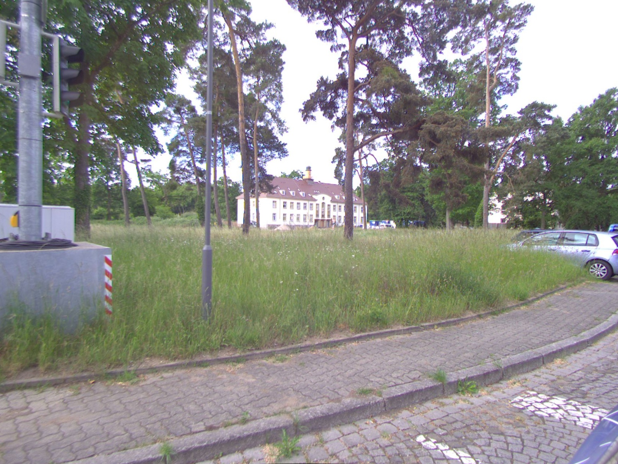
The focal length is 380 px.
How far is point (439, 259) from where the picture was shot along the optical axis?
688cm

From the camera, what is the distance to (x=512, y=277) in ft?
25.8

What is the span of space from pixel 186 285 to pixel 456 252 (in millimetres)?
4550

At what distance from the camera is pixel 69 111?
4646 mm

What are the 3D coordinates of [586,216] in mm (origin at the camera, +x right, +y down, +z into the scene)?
(50630, -2768, 70181)

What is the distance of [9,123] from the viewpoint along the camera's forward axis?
43.3ft

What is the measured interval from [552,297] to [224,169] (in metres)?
46.9

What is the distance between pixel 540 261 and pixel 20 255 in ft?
34.3

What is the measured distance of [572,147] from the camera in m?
61.4

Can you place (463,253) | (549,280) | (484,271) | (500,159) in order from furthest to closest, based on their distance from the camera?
(500,159) → (549,280) → (484,271) → (463,253)

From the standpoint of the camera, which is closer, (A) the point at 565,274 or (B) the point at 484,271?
(B) the point at 484,271

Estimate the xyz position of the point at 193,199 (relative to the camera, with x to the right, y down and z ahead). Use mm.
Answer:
(-16297, -4389, 54130)

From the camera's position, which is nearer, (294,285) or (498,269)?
(294,285)

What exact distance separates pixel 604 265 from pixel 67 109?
13.7 meters

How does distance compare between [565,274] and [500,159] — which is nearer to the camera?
[565,274]

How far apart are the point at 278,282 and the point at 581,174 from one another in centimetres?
8481

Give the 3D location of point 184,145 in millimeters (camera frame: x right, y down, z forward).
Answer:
(-17869, -11833, 54555)

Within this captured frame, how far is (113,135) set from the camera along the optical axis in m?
18.6

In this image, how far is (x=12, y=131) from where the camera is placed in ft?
43.6

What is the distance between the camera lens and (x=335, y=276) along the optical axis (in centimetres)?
612

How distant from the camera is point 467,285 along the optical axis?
685 centimetres

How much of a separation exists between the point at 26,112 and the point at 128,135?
1351 centimetres

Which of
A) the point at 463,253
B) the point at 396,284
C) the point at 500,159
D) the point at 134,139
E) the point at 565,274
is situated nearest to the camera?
the point at 396,284
